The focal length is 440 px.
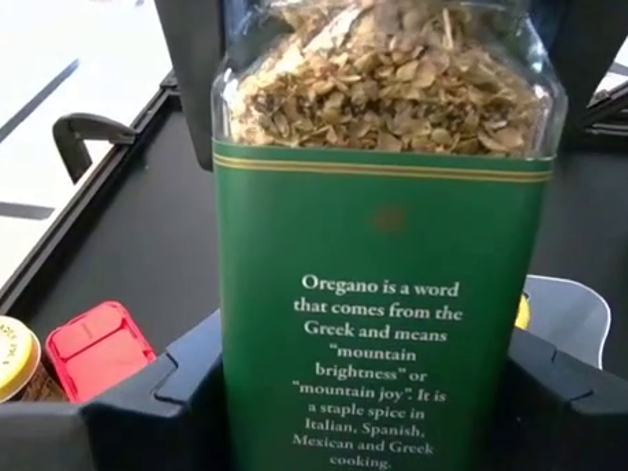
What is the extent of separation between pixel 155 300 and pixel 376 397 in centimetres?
34.4

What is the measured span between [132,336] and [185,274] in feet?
0.474

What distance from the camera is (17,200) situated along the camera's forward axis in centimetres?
168.2

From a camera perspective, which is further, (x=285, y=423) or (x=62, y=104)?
(x=62, y=104)

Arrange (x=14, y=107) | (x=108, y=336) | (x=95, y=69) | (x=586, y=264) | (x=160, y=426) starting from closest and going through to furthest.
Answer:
(x=160, y=426), (x=108, y=336), (x=586, y=264), (x=14, y=107), (x=95, y=69)

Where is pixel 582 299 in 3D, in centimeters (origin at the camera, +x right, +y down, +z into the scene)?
(17.5, 4.2, 29.2)

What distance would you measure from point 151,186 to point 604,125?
1.797ft

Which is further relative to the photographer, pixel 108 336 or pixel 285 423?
pixel 108 336

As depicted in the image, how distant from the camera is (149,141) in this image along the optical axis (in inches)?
21.22

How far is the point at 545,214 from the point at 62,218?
1.587 ft

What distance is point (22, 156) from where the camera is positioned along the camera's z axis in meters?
1.880

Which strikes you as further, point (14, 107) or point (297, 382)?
point (14, 107)

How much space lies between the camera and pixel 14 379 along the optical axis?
21.2 centimetres

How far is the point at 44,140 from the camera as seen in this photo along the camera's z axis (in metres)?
1.963

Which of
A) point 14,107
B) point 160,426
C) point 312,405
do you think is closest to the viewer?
point 160,426

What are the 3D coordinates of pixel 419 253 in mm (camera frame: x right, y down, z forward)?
(14, 2, 60)

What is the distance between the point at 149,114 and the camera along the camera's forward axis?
0.552 m

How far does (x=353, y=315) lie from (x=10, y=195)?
2.049 metres

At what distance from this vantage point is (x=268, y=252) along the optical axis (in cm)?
6.1

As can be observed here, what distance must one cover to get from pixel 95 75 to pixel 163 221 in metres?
2.359

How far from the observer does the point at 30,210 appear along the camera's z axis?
1644 millimetres

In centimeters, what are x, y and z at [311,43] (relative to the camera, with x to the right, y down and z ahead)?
(0.0, -2.4, 5.5)

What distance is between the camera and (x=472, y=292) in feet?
0.200
